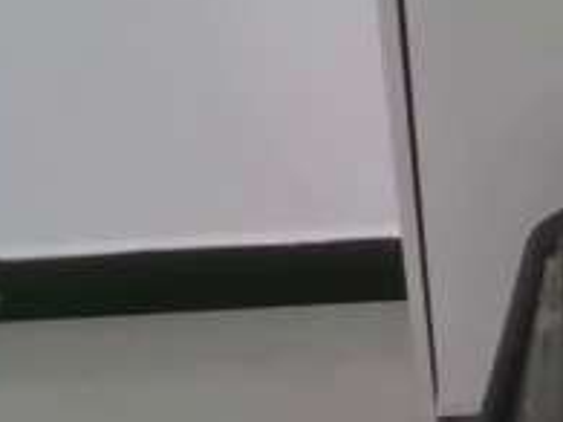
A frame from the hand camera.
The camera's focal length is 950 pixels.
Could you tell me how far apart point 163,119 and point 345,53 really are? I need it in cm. I'd say 18.9 centimetres.
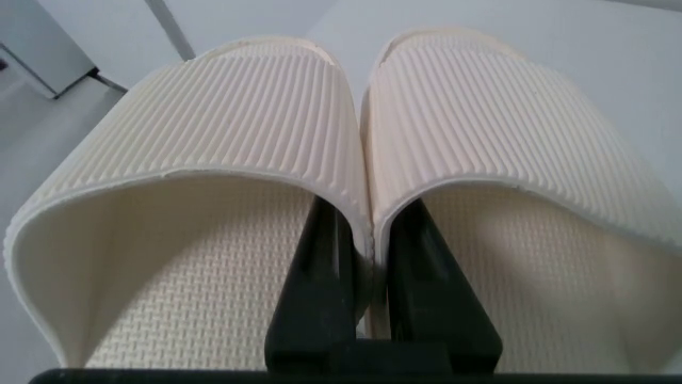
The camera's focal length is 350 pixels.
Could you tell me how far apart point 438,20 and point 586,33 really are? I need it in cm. I'd say 13.6 centimetres.
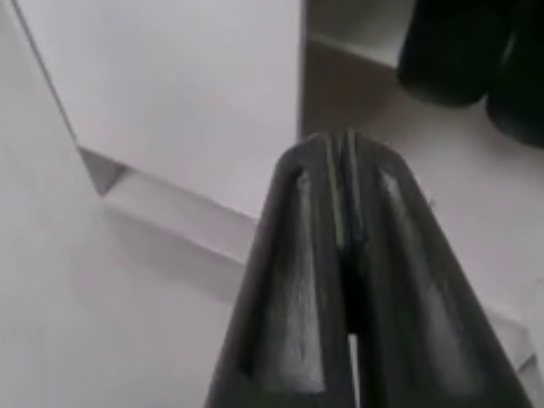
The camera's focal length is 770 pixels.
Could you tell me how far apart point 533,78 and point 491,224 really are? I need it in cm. I'd say 26.1 centimetres.
